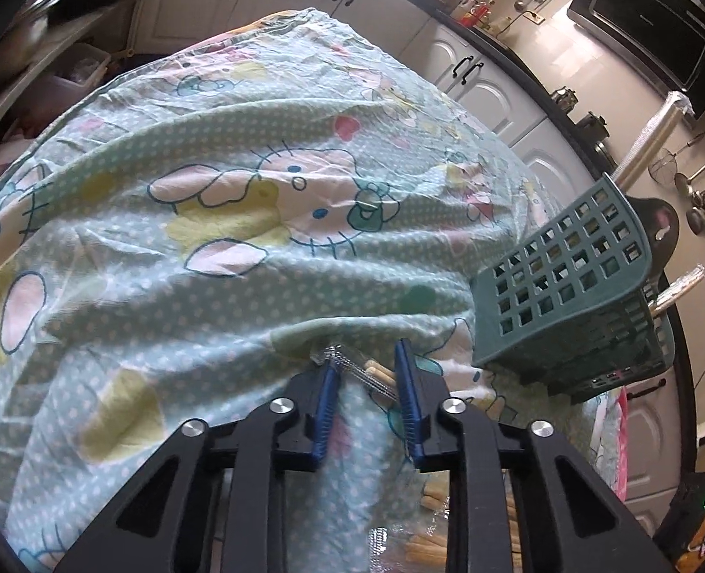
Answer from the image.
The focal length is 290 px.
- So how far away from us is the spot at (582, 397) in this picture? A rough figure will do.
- About 20cm.
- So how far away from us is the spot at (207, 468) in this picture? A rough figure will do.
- About 6cm.
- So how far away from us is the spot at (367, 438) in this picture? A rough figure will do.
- About 11cm.
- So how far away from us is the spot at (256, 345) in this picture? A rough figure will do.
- About 10cm.
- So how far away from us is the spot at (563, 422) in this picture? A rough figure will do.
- About 19cm.
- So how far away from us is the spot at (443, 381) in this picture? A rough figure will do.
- About 9cm.
